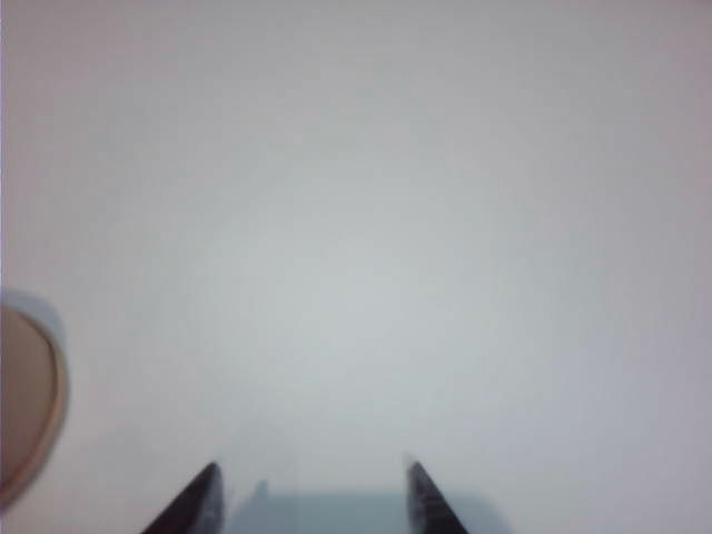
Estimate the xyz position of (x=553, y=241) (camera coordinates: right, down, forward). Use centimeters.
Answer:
(7.2, -0.9, 19.2)

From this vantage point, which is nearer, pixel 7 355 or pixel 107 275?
pixel 7 355

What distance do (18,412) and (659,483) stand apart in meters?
0.173

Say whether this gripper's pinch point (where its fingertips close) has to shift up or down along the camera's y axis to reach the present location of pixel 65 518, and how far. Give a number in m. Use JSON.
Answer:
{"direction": "down", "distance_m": 0.028}

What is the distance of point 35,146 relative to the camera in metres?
0.210

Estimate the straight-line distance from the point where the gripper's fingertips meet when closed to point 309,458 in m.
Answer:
0.049

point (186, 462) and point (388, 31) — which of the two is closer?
point (186, 462)

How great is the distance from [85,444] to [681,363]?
0.182 meters

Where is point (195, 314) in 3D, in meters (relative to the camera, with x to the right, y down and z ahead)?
(-0.055, 0.016, 0.167)

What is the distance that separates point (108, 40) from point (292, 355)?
0.202 metres

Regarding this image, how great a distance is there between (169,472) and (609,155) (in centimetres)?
20.8

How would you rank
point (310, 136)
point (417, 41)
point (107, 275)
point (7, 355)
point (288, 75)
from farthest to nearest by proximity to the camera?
point (417, 41) → point (288, 75) → point (310, 136) → point (107, 275) → point (7, 355)

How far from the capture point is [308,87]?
241 mm

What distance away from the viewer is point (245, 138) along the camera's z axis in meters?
0.218

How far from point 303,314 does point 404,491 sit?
0.206 ft

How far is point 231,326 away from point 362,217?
6.5cm

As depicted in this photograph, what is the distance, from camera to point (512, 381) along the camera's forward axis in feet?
0.518

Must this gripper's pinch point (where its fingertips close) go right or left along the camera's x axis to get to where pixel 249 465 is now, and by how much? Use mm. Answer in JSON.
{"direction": "left", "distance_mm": 22}

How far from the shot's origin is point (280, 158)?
0.697 ft

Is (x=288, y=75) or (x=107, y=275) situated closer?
(x=107, y=275)

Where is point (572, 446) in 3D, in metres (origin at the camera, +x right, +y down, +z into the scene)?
(0.061, 0.052, 0.147)

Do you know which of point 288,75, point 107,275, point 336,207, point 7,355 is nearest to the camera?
point 7,355

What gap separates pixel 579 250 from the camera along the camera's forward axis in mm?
190

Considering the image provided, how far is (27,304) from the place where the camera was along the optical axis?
0.167 metres

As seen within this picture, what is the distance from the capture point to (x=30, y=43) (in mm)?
253

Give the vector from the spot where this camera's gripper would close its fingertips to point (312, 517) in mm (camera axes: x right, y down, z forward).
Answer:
(-4, 29, 37)

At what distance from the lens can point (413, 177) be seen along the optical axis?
209 mm
